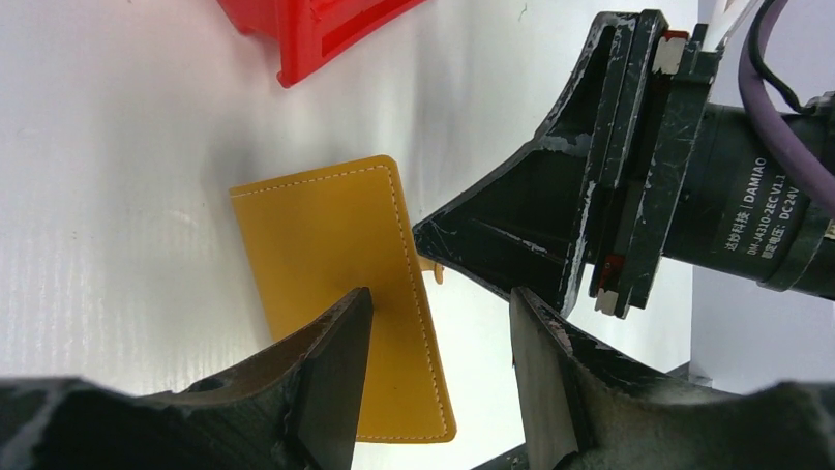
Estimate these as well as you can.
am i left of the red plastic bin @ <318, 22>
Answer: no
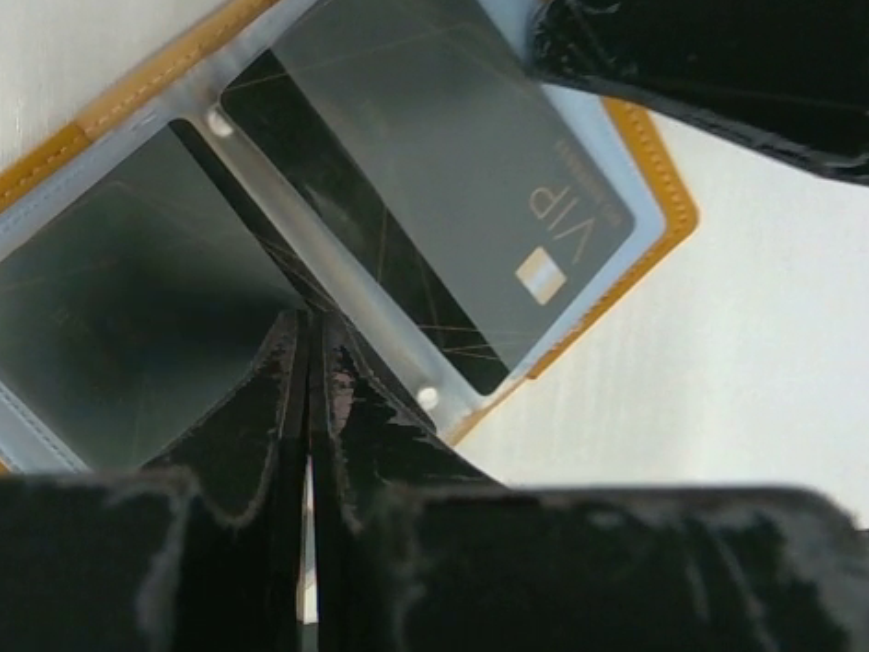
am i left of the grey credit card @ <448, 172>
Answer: yes
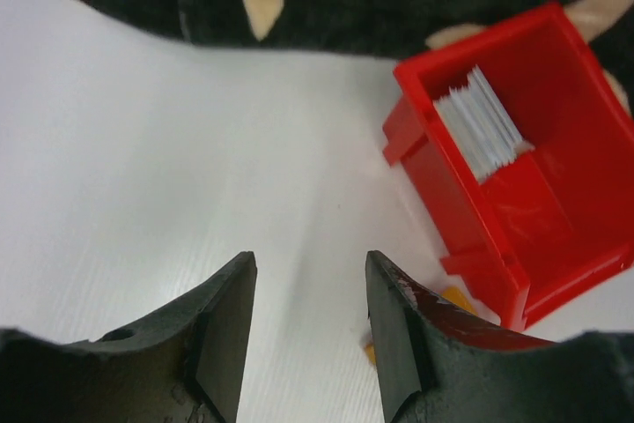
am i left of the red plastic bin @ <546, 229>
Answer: yes
